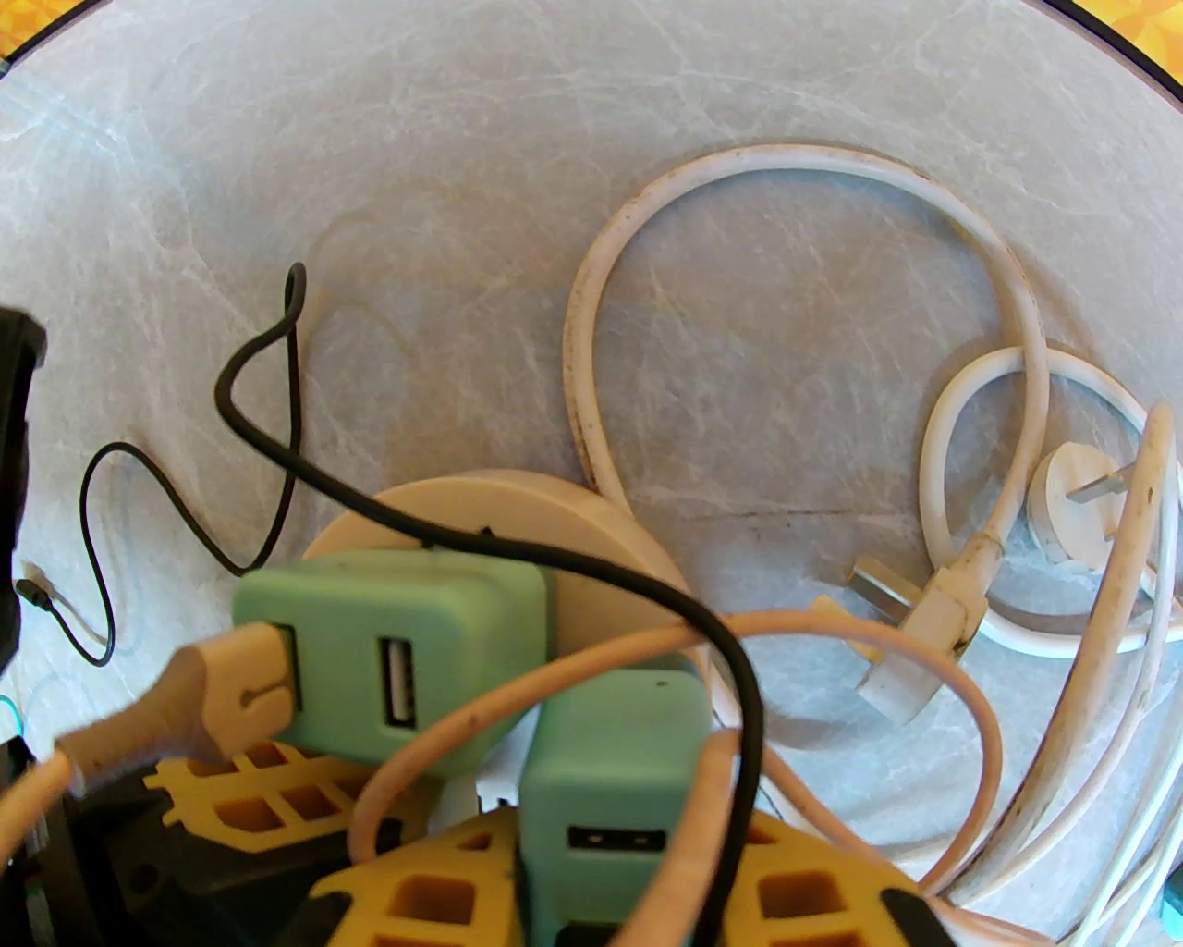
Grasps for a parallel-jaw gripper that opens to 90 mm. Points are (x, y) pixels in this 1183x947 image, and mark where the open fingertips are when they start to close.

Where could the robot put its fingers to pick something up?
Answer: [[268, 495], [308, 388]]

